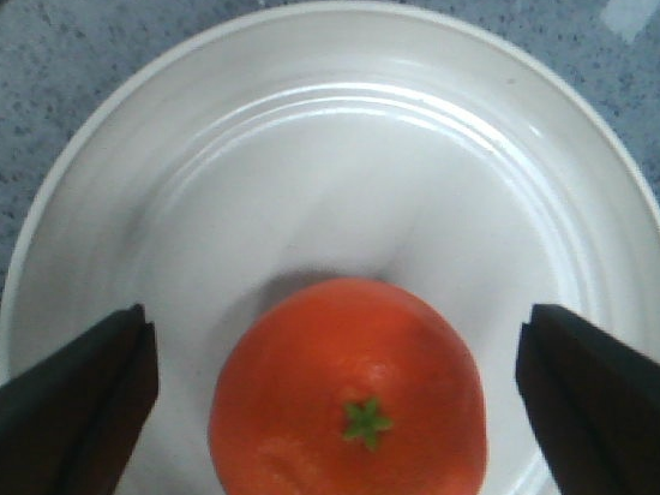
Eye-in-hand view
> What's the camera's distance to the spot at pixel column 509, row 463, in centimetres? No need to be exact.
20 cm
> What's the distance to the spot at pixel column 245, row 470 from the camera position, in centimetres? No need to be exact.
14 cm
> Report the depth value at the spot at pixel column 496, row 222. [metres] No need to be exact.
0.21 m
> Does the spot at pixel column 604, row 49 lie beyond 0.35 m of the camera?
No
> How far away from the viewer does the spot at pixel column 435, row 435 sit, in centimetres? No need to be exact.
14 cm
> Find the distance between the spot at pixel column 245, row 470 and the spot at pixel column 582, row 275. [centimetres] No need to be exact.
13 cm
